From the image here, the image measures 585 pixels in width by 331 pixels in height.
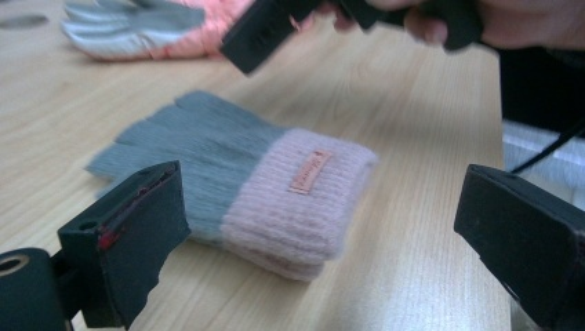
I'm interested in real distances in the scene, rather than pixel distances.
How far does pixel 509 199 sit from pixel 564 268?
1.9 cm

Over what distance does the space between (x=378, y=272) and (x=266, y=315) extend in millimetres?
59

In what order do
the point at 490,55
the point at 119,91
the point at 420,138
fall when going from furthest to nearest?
the point at 490,55 > the point at 119,91 > the point at 420,138

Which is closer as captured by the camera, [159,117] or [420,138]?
[159,117]

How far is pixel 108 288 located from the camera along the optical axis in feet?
0.205

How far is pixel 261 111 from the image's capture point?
0.246 metres

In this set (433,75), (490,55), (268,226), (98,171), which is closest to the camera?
(268,226)

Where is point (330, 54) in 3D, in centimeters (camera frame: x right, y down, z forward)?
(4.2, -12.5, 33.4)

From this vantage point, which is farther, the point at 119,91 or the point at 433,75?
the point at 433,75

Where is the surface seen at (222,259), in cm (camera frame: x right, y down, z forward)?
(-3.5, 4.7, 15.0)

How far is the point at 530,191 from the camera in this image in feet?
0.244

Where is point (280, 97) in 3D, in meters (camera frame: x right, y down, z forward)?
(-0.010, -0.060, 0.263)

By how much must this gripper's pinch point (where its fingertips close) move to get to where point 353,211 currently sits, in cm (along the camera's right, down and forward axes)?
(2.7, 2.0, 6.4)

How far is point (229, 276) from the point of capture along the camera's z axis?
144 millimetres

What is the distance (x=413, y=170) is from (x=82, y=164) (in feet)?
0.719

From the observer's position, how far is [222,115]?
0.708ft

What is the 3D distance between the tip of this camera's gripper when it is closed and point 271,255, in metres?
0.043

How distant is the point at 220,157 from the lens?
18.3 centimetres

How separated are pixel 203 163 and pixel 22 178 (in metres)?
0.110

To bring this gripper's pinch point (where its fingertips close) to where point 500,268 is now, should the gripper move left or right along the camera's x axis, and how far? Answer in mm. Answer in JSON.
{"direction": "right", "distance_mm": 45}

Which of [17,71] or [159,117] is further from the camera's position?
[17,71]

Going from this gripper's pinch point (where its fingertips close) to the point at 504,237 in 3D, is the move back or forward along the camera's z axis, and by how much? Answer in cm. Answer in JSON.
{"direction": "back", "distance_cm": 3.7}

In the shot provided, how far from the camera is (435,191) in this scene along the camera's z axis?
19.3 centimetres

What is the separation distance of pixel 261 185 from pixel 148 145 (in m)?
0.092

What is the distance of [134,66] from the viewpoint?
0.287 m

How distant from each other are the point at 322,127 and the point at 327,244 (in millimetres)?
126

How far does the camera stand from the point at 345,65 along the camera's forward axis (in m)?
0.316
